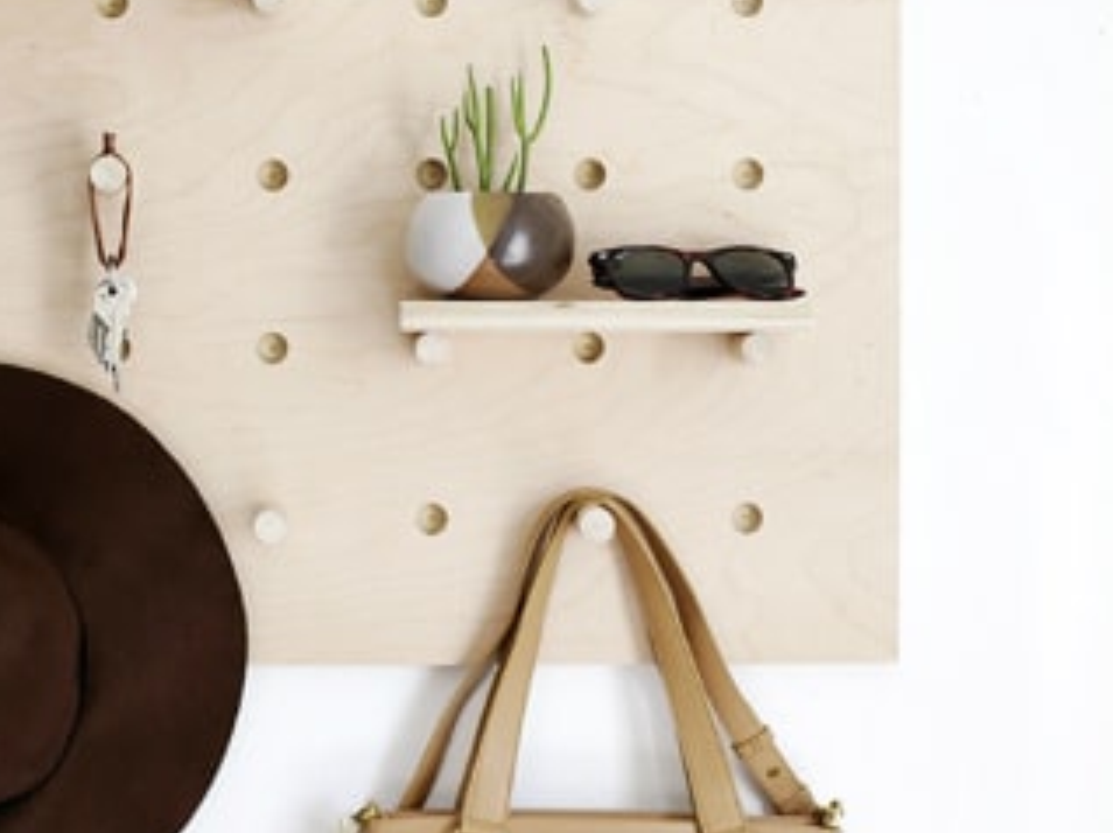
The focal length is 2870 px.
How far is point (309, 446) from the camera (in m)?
2.08
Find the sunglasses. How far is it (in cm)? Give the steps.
Location: (687, 285)
Edges: (593, 271), (796, 274)
Size in pixels = √((796 - 593)² + (274 - 271)²) = 203 px
Actual size ≈ 13.9 cm
Distance from the camera = focal length · actual size / size in pixels = 2870 · 13.9 / 203 = 196.5 cm
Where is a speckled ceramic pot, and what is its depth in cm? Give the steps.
Location: (491, 243)
Edges: (411, 246), (572, 243)
Size in pixels = √((572 - 411)² + (246 - 243)²) = 161 px
Actual size ≈ 11.0 cm
Distance from the camera = focal length · actual size / size in pixels = 2870 · 11.0 / 161 = 196.1 cm
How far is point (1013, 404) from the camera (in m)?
2.10
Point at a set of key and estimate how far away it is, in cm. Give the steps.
Location: (110, 264)
Edges: (110, 134), (117, 390)
Size in pixels = √((117 - 110)² + (390 - 134)²) = 256 px
Actual size ≈ 18.0 cm
Distance from the camera = focal length · actual size / size in pixels = 2870 · 18.0 / 256 = 201.8 cm
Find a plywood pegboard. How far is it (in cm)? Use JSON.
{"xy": [327, 89], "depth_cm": 207.5}
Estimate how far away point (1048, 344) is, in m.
2.10
